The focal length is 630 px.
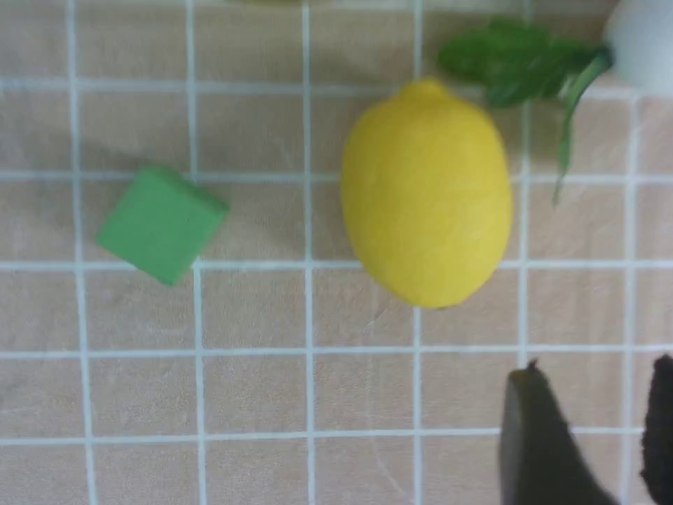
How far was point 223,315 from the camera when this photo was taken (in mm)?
284

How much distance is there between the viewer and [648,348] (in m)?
0.29

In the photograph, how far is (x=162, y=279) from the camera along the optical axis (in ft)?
0.81

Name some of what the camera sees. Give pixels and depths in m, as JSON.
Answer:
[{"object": "lemon", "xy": [425, 193], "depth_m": 0.224}]

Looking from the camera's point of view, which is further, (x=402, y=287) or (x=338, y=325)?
(x=338, y=325)

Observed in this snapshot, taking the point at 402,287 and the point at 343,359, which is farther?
the point at 343,359

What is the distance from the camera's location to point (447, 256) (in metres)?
0.23

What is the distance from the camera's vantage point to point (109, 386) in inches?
11.19

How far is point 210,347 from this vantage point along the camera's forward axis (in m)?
0.28

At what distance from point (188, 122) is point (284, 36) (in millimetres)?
56

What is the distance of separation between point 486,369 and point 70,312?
18.8cm

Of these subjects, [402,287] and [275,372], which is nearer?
[402,287]

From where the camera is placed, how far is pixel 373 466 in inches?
11.51

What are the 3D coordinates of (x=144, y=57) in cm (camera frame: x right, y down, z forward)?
(-8.2, -8.3, 27.6)

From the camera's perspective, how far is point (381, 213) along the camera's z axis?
0.757ft

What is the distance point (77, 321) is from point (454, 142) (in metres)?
0.18

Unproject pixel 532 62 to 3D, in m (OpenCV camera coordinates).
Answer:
(0.082, -0.080, 0.268)

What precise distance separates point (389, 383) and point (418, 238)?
0.09 metres
